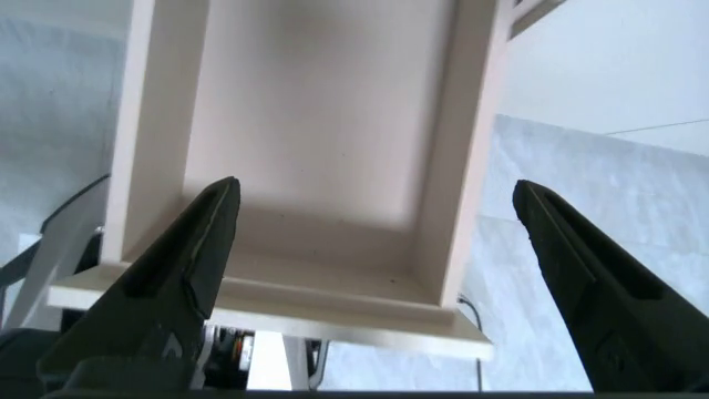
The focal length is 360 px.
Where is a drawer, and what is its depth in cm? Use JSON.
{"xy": [318, 99], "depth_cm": 49.5}
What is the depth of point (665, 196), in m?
0.938
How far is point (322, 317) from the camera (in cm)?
34.3
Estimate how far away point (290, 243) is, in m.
0.494
